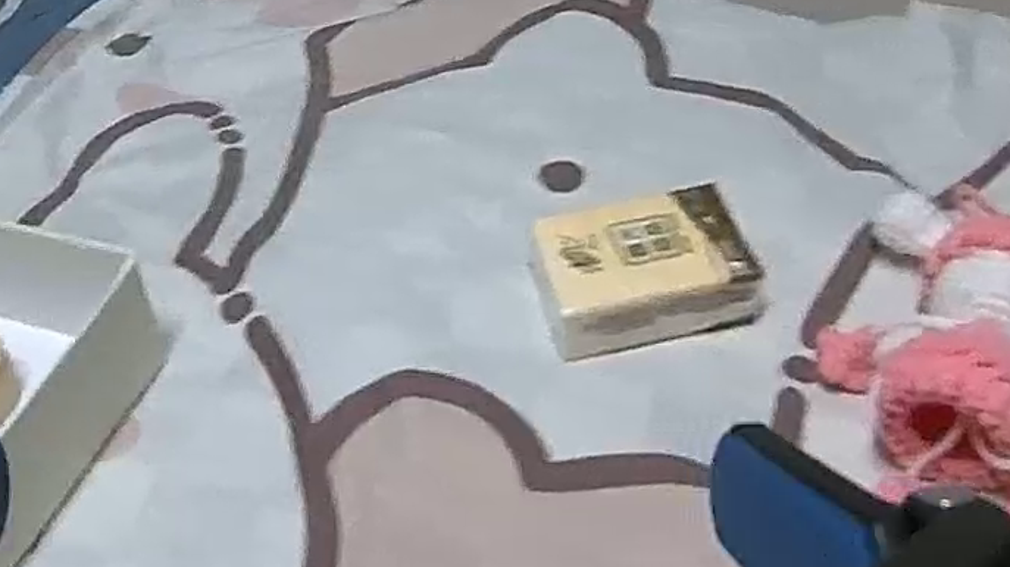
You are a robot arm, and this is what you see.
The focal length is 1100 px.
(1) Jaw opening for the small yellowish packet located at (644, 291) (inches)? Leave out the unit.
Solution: 2.9
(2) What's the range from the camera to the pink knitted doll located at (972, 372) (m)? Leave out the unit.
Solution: 0.272
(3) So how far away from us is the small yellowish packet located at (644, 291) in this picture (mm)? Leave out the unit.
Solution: 354
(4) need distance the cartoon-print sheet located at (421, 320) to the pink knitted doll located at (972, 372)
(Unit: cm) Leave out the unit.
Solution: 19.0
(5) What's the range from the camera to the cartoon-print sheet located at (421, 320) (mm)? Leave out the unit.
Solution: 386
